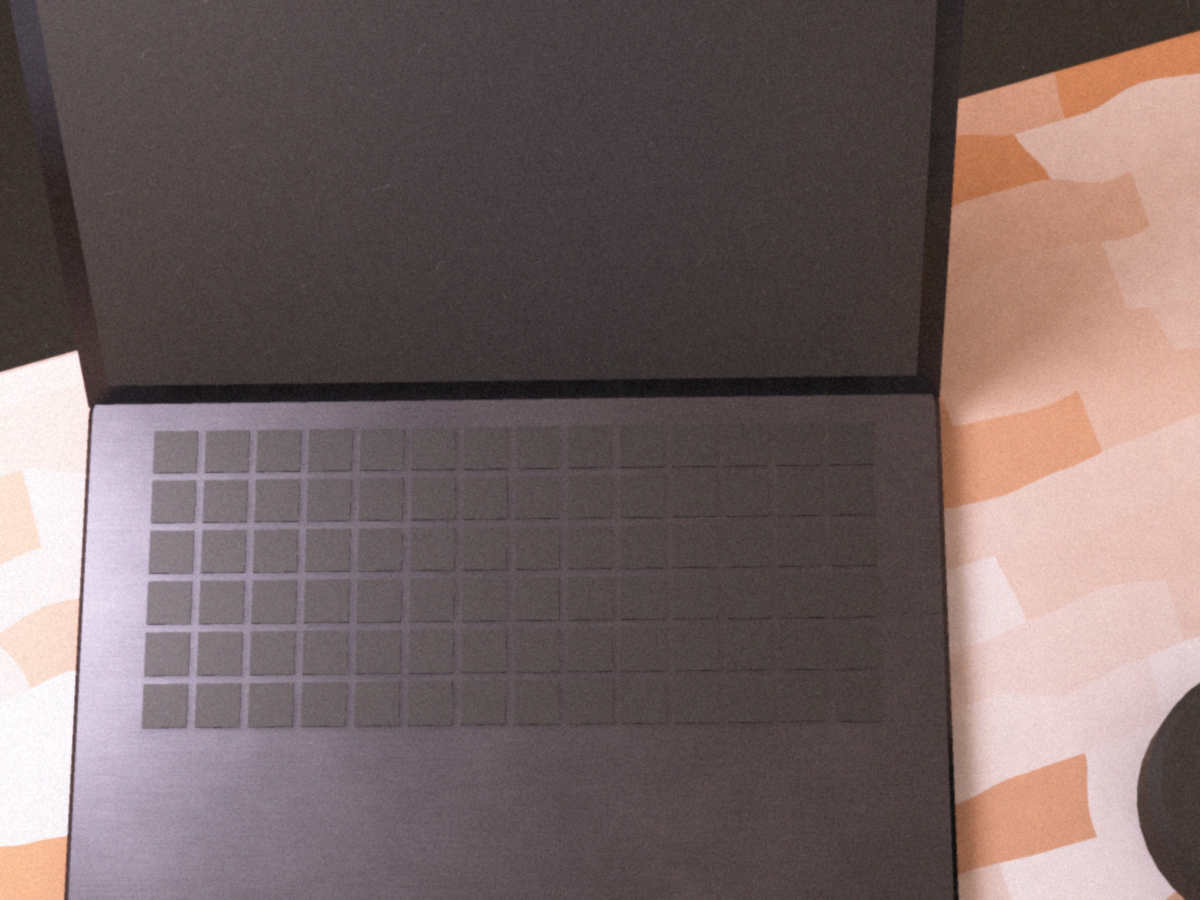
Question: Work out how far the laptop at [506, 445] is from the camera's viewpoint. [mm]
Answer: 1087mm.

Question: camera to the surface at [315, 71] distance pls
[mm]
Answer: 995mm.

Question: How far back from the lens is the surface at [285, 137] in mm?
Answer: 1014mm.

Question: In the actual world, the surface at [156, 587] is how far from the surface at [315, 71] in mm?
Answer: 204mm.

